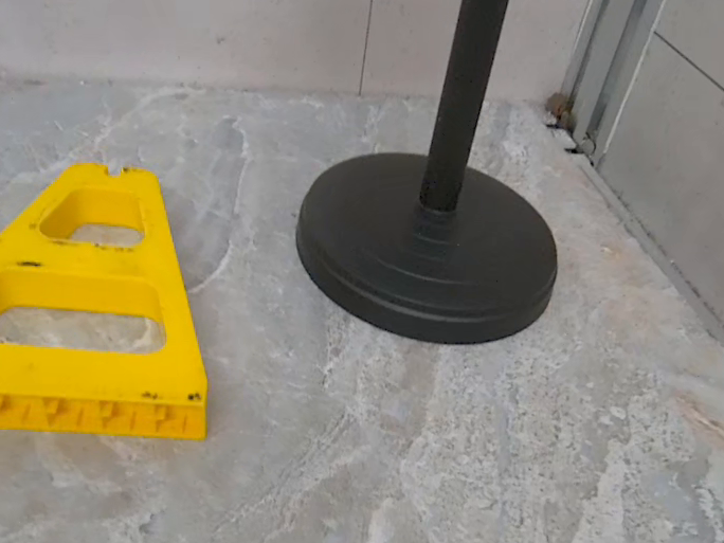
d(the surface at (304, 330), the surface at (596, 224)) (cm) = 18.7
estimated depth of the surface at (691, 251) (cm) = 41.9
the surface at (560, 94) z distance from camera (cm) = 55.0
